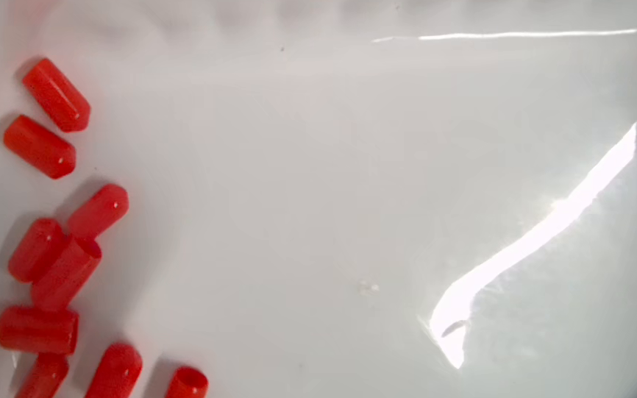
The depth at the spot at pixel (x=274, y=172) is 5.4in.
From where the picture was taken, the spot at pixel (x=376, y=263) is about 5.8in away.
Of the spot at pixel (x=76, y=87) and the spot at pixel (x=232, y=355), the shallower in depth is the spot at pixel (x=76, y=87).
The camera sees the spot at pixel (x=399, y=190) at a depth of 5.6in.
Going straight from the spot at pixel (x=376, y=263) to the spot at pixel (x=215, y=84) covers 2.5in.
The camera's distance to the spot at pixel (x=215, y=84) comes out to 5.1in.
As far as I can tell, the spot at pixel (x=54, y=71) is 4.6in from the camera.
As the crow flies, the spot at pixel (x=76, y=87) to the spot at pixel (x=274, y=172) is 2.3in.
